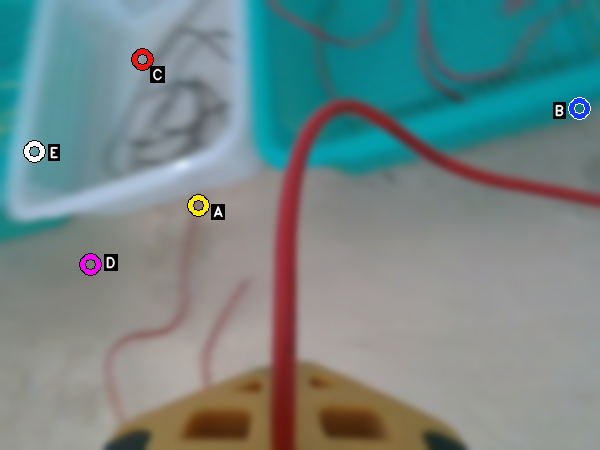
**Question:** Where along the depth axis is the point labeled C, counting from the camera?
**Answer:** It's 53.2 cm away.

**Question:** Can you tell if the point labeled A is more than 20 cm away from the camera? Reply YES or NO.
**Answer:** YES

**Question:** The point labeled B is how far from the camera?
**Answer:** Its depth is about 28.7 cm.

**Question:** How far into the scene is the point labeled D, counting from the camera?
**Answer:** About 46.7 cm from the camera.

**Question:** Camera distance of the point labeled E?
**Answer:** The depth is 41.3 cm.

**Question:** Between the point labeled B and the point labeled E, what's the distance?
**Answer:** Around 47.7 cm.

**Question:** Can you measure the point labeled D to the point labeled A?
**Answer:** Approximately 15.5 cm.

